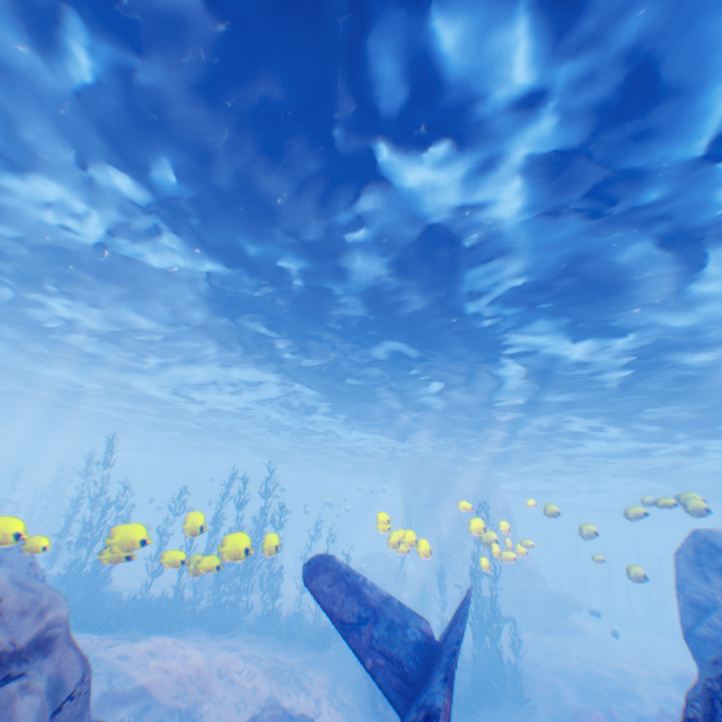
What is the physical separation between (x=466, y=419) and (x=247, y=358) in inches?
568

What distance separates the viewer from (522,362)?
1612cm

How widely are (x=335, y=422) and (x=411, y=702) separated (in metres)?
24.1

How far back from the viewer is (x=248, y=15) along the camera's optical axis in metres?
6.27

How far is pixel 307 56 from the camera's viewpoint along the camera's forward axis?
6.72 metres

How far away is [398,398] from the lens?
2212 cm

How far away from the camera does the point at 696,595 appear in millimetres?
9766

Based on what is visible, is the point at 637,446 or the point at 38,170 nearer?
the point at 38,170

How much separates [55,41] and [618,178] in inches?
469

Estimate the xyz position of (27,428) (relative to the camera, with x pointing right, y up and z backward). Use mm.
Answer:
(-47066, -9477, -50969)

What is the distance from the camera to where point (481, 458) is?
1313 inches

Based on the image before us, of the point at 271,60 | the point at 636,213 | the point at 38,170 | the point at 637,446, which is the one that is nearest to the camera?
the point at 271,60

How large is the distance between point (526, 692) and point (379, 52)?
25.5m

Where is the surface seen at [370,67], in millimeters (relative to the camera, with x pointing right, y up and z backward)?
(179, 5485, -6738)

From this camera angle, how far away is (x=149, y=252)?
1244 centimetres

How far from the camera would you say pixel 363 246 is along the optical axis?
1091cm

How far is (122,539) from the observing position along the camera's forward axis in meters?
6.86

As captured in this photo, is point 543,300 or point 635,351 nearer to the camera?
point 543,300

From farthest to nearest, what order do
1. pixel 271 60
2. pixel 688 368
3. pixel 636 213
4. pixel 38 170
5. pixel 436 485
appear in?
pixel 436 485 → pixel 688 368 → pixel 38 170 → pixel 636 213 → pixel 271 60

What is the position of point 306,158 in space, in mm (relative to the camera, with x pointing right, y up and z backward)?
(-1298, 4803, -8562)

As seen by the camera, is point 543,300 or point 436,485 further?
point 436,485

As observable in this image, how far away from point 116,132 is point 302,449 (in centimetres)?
3496

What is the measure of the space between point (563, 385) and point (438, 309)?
8794 millimetres
